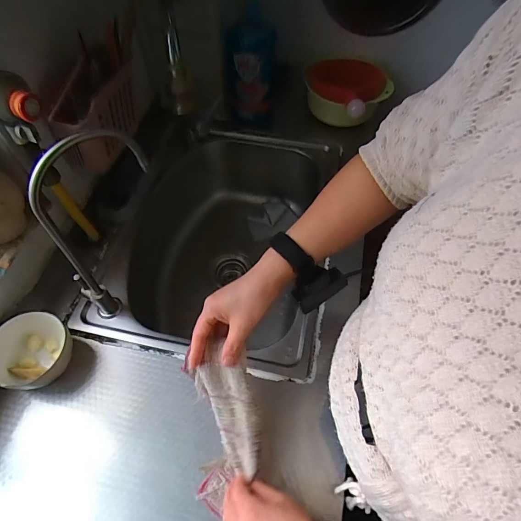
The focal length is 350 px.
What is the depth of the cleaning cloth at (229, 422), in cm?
46.3
